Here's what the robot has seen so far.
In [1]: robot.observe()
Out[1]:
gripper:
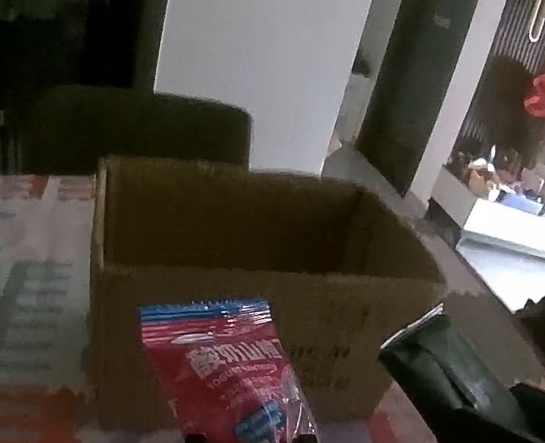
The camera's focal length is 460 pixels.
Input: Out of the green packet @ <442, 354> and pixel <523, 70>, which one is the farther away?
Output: Pixel <523, 70>
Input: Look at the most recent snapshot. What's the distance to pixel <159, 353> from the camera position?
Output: ~12 cm
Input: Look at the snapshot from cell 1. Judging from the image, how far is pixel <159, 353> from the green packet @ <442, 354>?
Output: ~9 cm
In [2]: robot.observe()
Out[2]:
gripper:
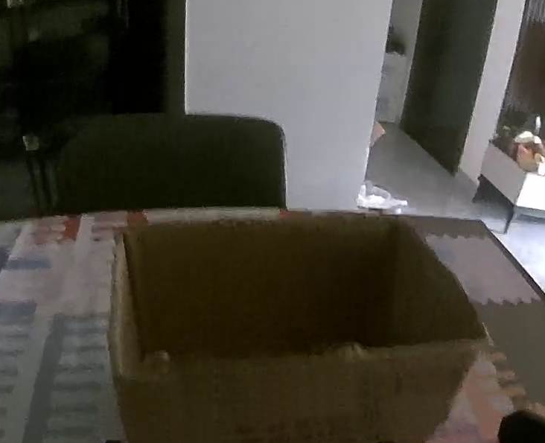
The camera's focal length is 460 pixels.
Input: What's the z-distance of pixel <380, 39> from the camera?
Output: ~134 cm
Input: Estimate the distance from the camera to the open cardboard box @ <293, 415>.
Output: ~26 cm
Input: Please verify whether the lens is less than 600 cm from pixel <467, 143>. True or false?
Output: True
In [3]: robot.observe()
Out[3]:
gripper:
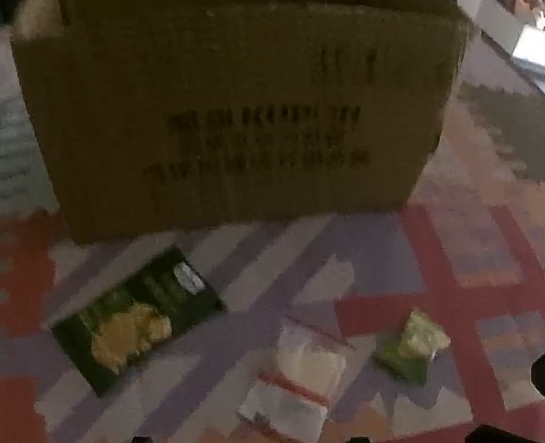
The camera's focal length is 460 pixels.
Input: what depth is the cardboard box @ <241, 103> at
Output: ~22 cm
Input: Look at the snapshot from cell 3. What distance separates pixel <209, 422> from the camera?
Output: ~21 cm
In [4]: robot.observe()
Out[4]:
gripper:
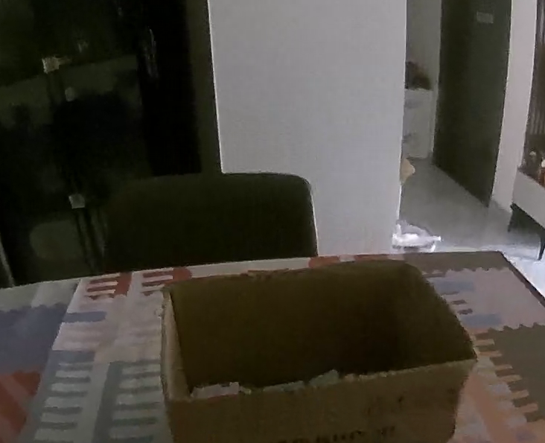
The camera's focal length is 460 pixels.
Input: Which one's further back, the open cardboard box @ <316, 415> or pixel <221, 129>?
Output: Pixel <221, 129>
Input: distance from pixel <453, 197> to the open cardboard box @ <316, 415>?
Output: ~298 cm
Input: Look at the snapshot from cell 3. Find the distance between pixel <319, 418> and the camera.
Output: ~21 cm
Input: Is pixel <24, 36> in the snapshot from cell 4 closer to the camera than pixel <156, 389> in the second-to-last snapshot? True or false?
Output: False
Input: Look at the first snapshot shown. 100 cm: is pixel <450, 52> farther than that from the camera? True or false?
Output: True
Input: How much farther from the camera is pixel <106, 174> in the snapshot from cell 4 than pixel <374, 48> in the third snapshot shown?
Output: 131 cm
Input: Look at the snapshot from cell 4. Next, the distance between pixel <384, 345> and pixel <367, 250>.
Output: ~121 cm
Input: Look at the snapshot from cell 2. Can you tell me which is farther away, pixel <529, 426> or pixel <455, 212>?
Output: Pixel <455, 212>
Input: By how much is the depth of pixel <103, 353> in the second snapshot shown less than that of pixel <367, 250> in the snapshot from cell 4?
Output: 124 cm
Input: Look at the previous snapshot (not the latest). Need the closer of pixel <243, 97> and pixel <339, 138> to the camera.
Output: Pixel <243, 97>
